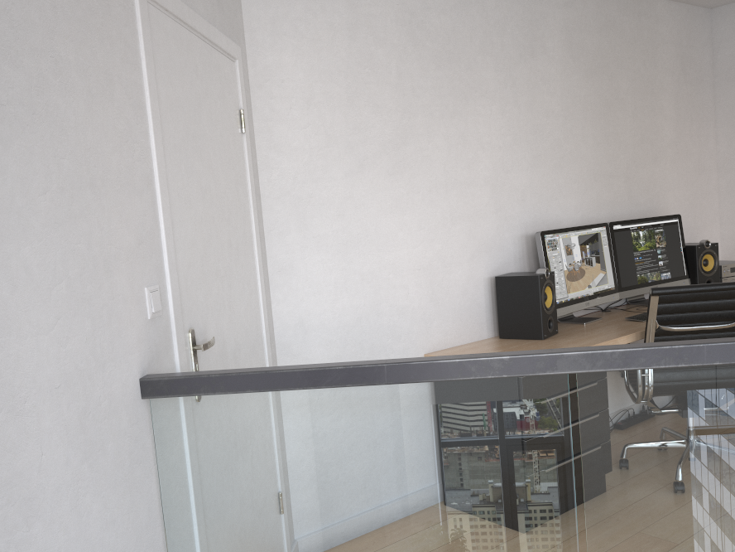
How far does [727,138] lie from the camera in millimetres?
5304

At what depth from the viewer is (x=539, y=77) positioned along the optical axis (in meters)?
4.11

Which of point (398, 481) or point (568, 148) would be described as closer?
point (398, 481)

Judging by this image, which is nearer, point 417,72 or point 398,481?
point 398,481

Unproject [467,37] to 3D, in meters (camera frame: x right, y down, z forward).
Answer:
(0.51, -1.21, 3.76)

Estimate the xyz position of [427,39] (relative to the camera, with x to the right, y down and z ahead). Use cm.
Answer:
(29, -115, 358)

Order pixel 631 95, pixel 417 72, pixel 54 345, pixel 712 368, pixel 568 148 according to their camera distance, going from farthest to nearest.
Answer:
pixel 631 95 > pixel 568 148 > pixel 417 72 > pixel 712 368 > pixel 54 345

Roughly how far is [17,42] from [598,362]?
1.34 meters

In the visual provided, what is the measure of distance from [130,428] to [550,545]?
3.30 feet

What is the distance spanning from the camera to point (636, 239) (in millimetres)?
4502

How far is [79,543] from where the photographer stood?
4.65ft

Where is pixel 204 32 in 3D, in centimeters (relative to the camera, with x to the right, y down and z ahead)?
(-54, -80, 242)

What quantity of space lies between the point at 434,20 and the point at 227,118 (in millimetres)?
1463

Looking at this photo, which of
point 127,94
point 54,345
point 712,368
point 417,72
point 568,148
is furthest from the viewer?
point 568,148

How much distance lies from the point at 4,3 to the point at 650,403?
5.02 feet

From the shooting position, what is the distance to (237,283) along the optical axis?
102 inches

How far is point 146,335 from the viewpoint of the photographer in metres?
1.81

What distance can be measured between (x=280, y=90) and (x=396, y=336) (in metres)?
1.24

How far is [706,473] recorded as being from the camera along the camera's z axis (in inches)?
64.4

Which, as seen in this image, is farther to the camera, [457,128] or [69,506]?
[457,128]

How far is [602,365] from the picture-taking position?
162 cm

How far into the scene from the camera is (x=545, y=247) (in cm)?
390

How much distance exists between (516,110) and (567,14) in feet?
2.47
